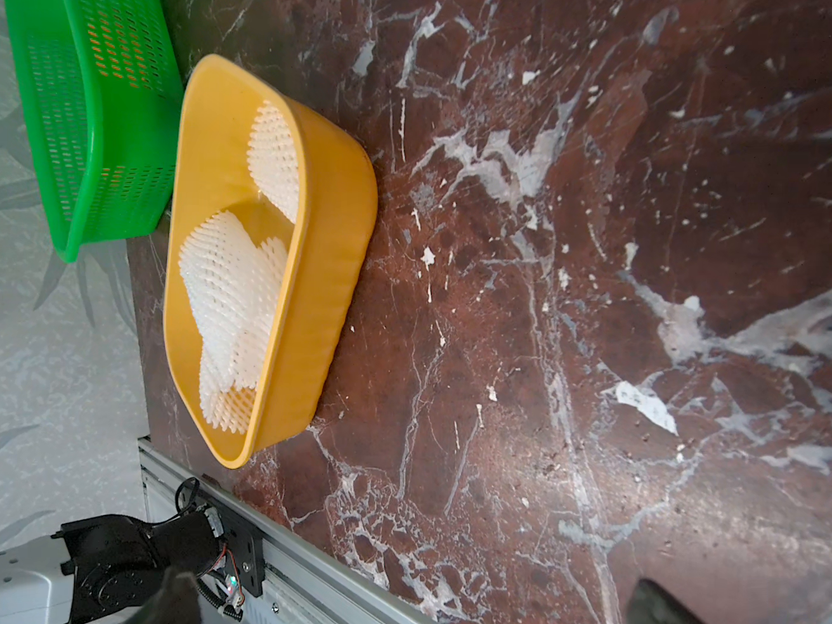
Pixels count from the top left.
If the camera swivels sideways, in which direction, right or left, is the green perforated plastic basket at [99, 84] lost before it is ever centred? right
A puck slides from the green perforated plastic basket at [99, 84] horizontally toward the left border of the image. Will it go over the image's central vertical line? no
